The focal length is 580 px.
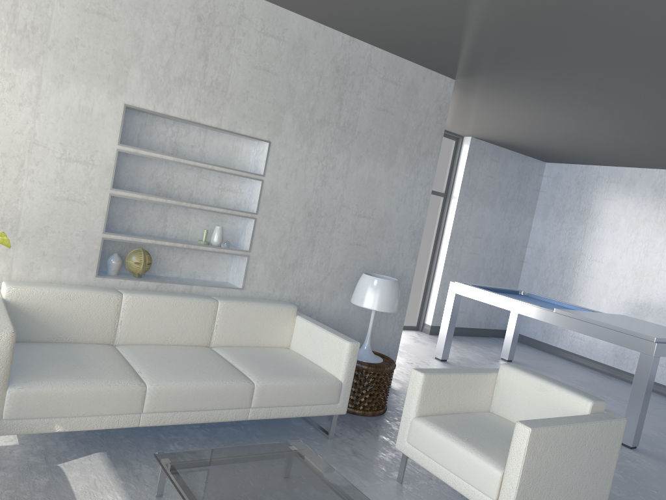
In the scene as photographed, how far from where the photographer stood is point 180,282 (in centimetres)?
362

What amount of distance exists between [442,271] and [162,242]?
175 inches

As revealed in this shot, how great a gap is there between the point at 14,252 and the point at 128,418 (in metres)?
1.11

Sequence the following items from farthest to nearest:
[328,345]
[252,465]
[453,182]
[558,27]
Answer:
[453,182], [328,345], [558,27], [252,465]

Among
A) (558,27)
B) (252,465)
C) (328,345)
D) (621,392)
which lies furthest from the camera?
(621,392)

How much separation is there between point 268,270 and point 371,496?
165 centimetres

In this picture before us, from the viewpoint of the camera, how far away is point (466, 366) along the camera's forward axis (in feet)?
19.4

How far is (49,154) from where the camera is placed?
3034 mm

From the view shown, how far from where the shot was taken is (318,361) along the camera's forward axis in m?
3.55

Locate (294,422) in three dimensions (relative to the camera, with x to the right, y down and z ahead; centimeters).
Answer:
(-23, 106, 354)

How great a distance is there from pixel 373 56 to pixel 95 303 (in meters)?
2.48

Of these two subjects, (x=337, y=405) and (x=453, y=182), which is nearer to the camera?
(x=337, y=405)

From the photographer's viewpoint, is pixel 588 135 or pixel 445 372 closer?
pixel 445 372

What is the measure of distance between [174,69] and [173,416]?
1.92 meters

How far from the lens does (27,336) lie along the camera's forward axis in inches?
114

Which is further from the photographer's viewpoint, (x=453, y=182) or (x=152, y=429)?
(x=453, y=182)

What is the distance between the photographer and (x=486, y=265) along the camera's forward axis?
7.63 m

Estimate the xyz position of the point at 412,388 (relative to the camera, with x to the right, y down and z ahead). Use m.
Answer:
(0.41, 0.72, 2.99)

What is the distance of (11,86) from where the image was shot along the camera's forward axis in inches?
114

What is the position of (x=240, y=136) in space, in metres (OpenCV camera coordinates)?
(-0.60, -0.74, 3.75)

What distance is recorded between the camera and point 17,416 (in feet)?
7.80

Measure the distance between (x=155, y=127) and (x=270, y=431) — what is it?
1.94 metres

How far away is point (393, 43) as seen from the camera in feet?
12.9
